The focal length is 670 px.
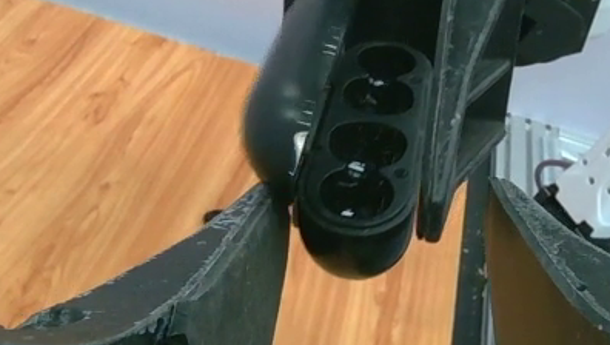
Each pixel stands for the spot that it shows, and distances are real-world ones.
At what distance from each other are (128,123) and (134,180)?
86 mm

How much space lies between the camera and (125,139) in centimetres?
74.6

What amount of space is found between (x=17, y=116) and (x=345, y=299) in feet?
1.304

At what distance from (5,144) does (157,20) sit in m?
0.308

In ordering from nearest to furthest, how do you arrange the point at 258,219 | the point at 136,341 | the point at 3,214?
the point at 136,341
the point at 258,219
the point at 3,214

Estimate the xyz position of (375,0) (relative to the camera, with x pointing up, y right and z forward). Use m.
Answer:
(0.055, 0.023, 0.209)

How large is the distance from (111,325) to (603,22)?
336 millimetres

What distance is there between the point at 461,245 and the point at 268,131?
2.064 feet

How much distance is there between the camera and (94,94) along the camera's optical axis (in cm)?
78.7

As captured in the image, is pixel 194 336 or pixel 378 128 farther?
pixel 378 128

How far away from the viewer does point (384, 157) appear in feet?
0.460

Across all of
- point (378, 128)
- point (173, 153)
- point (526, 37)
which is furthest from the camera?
point (173, 153)

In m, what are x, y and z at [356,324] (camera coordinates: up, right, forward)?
(-0.140, 0.050, 0.632)

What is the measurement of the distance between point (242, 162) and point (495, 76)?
22.42 inches

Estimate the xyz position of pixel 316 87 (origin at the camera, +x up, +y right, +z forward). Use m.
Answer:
(0.018, 0.003, 0.138)

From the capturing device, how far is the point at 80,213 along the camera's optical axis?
2.195 feet

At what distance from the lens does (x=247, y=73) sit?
2.832ft

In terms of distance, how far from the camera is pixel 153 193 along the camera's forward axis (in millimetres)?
702

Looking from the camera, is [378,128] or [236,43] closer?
[378,128]

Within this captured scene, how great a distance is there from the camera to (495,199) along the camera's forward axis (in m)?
0.130

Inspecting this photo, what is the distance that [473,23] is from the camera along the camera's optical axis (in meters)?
0.169

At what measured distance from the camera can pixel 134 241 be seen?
0.658 metres

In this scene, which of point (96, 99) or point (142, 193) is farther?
point (96, 99)
